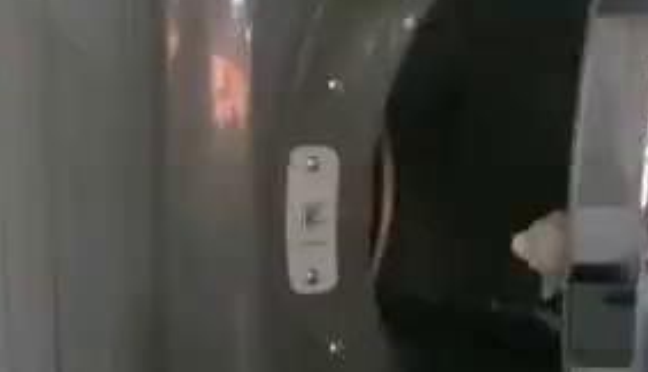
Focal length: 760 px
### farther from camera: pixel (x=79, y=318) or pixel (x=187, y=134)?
pixel (x=79, y=318)

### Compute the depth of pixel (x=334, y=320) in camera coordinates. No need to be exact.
446 millimetres

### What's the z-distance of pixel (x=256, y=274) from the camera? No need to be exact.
410 millimetres

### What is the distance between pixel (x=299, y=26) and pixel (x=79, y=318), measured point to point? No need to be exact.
260 millimetres

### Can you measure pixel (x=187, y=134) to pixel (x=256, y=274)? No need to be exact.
84 millimetres

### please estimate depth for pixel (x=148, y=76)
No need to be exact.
397 millimetres

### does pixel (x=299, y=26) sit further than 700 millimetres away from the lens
nope

